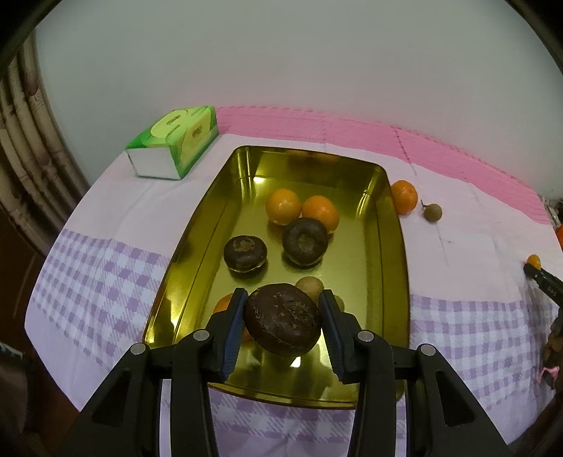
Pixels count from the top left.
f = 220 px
A string stretched from the gold tin @ (197, 246) to the dark brown fruit @ (283, 319) would measure 118 mm.
The depth of the spot at (192, 319) is 165 mm.
From the lens, the dark brown fruit @ (283, 319) is about 92 mm away.
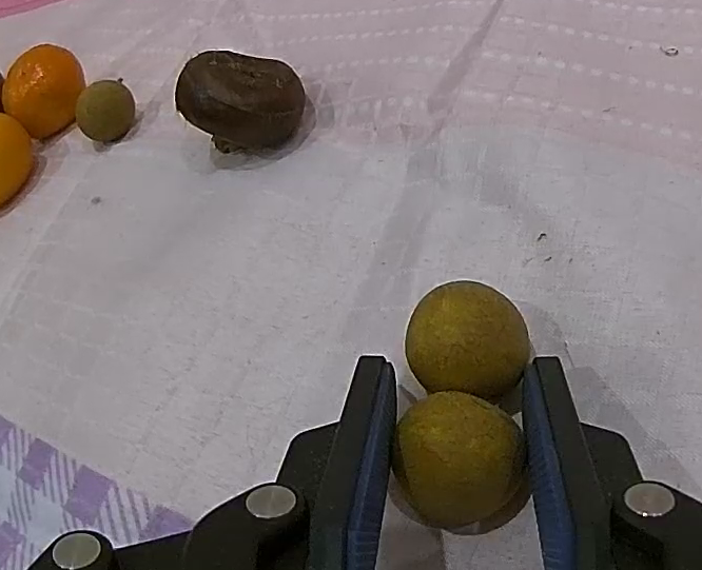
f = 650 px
A string stretched from the longan @ (461, 454) to the spot at (489, 403) would measure 13 mm.
The depth of the longan @ (461, 454) is 103 mm.
From the lens, the spot at (17, 235) is about 228 mm away.
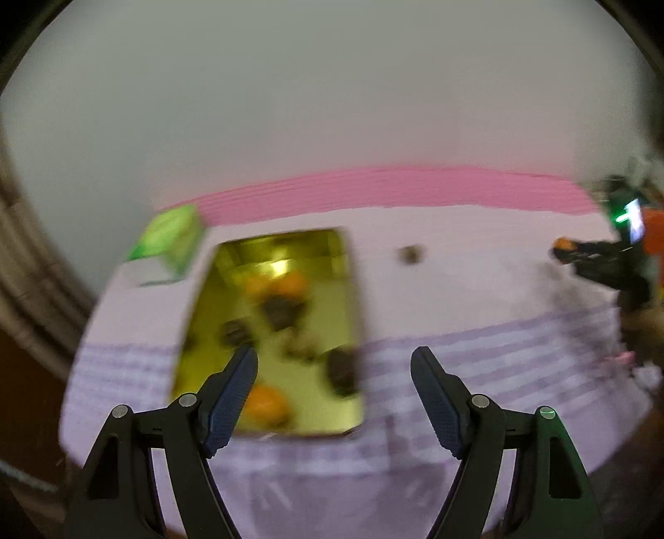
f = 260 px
A string stretched from the spot at (281, 220) to the spot at (312, 317) would measure 213 mm.
The depth of the spot at (169, 204) is 523 mm.
From the lens, the spot at (281, 220) is about 429 mm away.
